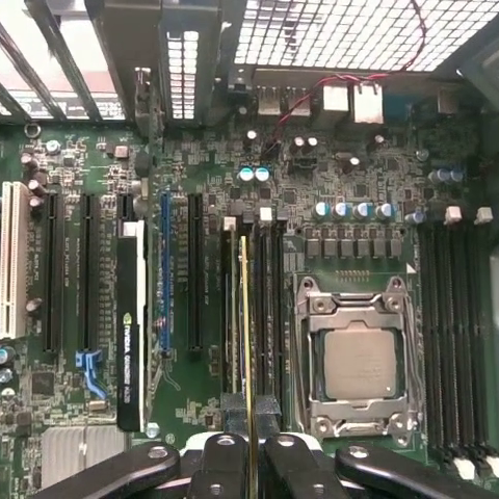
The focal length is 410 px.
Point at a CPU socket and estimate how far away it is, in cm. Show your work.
Position in the image: (359, 376)
Edges: (356, 435), (357, 293)
Apparent span = √((357 − 356)² + (435 − 293)²) = 142 px
Actual span ≈ 8.4 cm
Depth = focal length × actual span ÷ apparent span = 410 × 8.4 ÷ 142 = 24.3 cm
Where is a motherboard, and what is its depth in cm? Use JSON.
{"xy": [97, 364], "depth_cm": 23.4}
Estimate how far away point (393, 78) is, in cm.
23.0
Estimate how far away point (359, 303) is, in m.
0.25
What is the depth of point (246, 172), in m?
0.25
